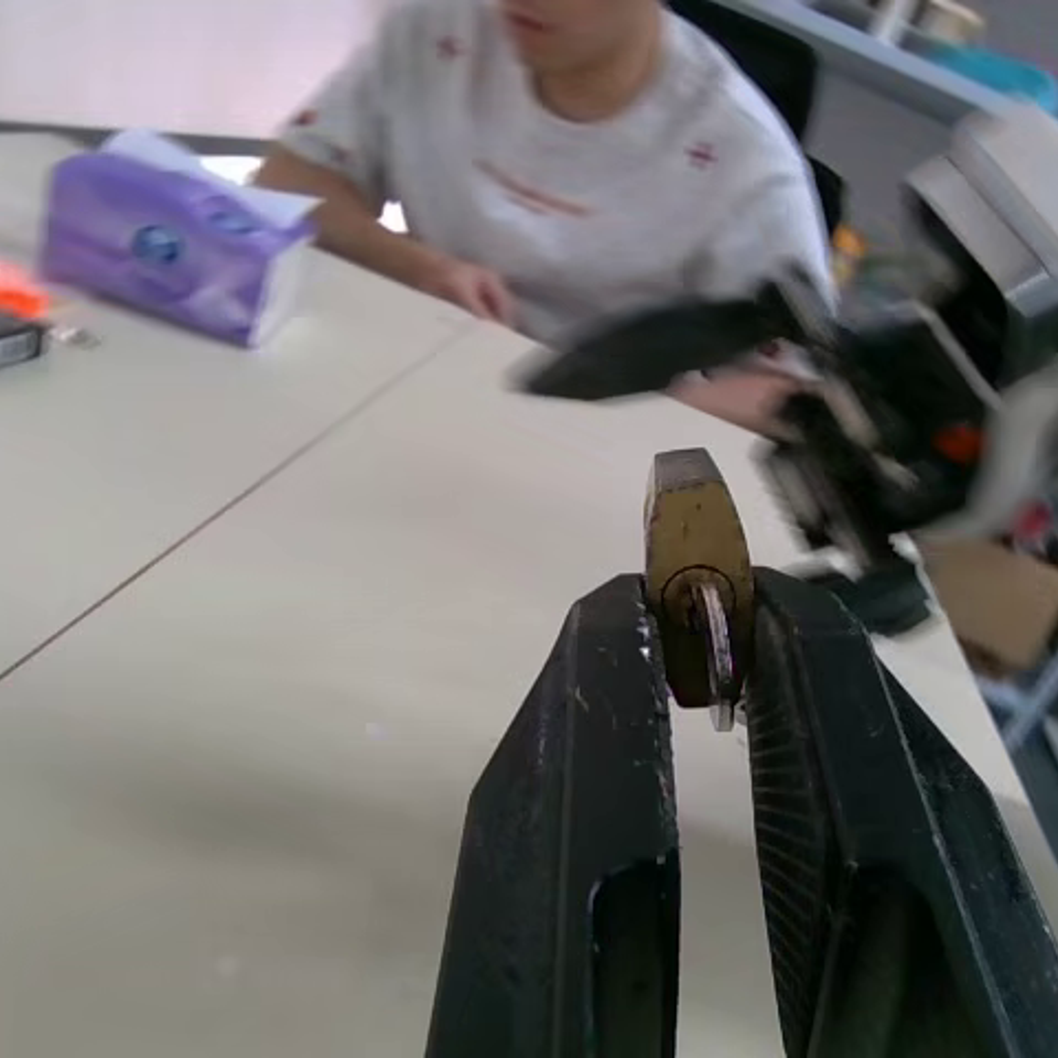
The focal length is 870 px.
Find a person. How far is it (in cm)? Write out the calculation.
Position in the image: (589, 135)
Edges: (258, 171), (812, 171)
Span in the image = 812 - 258 = 554 px
True span ~ 53.1 cm
Distance = focal length * true span / span in the image = 870 * 53.1 / 554 = 83.4 cm
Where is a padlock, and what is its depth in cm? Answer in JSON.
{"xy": [695, 554], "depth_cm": 9.7}
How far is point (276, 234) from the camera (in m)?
0.462
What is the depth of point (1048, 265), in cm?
17.1
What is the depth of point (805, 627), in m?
0.080
